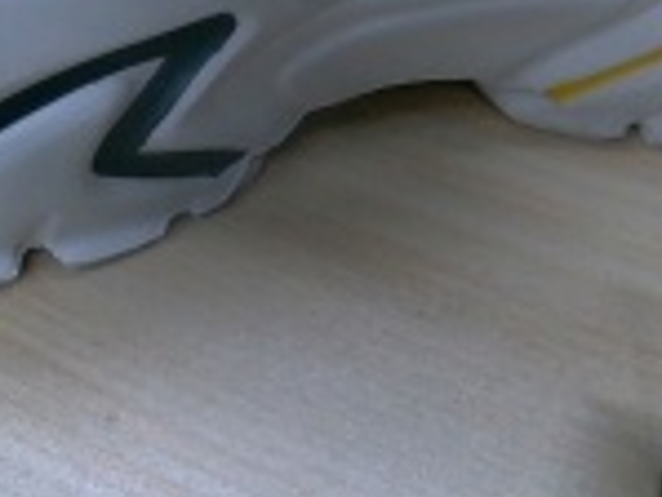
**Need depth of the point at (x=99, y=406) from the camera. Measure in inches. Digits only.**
4.0

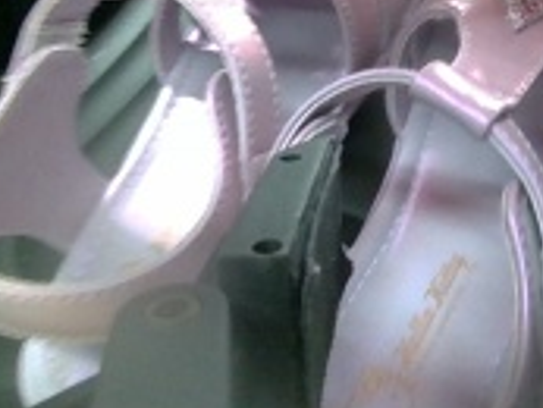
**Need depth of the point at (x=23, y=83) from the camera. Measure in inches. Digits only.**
6.2

